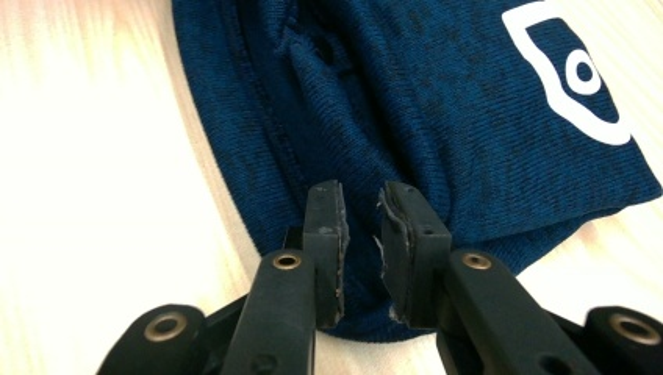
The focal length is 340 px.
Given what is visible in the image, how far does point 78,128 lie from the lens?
0.14 metres

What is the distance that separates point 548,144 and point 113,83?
0.19 m

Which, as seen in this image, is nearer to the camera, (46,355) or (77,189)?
(46,355)

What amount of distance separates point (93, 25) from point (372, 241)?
0.547 ft

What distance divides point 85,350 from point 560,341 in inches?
5.56

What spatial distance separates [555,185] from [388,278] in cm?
9.3

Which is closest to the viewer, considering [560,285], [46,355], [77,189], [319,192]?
[319,192]

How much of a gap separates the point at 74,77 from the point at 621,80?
0.31 meters

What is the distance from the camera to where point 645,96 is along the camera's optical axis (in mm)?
217

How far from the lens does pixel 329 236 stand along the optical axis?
0.241ft

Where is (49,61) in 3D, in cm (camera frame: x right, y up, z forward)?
(-12.6, 5.6, 15.1)

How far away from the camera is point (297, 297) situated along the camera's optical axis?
0.06 meters

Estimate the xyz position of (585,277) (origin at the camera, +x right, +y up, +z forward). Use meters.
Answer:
(0.123, -0.044, 0.163)

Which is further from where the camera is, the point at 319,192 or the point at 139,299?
the point at 139,299

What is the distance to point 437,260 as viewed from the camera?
73mm

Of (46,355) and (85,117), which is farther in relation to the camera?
(85,117)

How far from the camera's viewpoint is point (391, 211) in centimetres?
8.5

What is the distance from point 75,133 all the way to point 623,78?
0.31 meters

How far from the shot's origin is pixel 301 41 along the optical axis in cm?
13.2

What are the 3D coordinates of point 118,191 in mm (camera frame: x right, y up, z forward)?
(-87, -2, 138)

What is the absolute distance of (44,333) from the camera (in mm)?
117

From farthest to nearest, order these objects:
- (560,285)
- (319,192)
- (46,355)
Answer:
(560,285), (46,355), (319,192)

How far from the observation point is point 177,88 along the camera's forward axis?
0.519 feet
